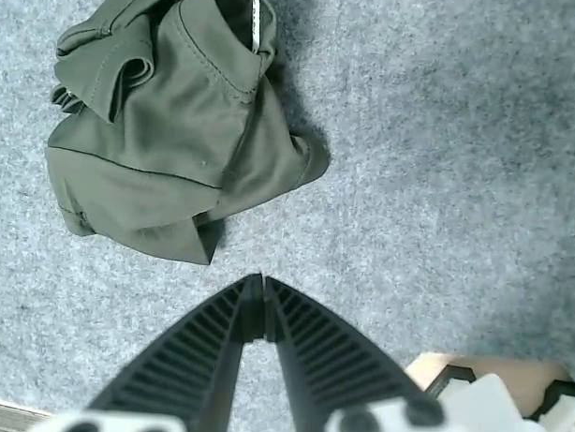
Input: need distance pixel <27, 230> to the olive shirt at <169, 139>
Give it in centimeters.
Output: 15.6 cm
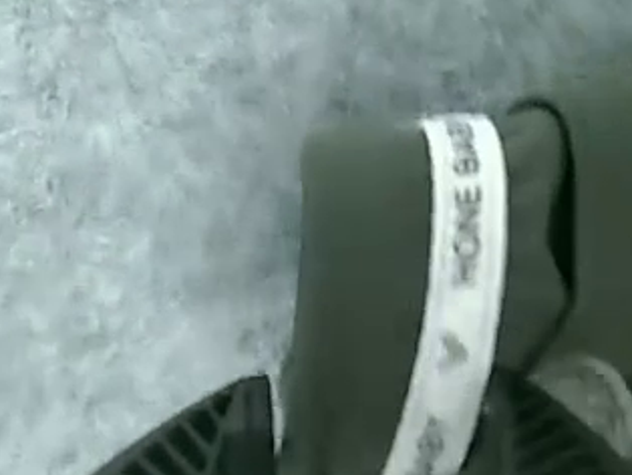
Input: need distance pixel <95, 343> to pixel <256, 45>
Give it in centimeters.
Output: 6.1 cm
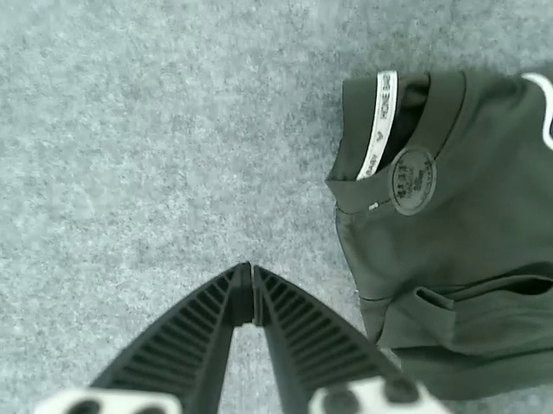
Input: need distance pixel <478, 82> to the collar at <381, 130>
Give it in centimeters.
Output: 5.7 cm
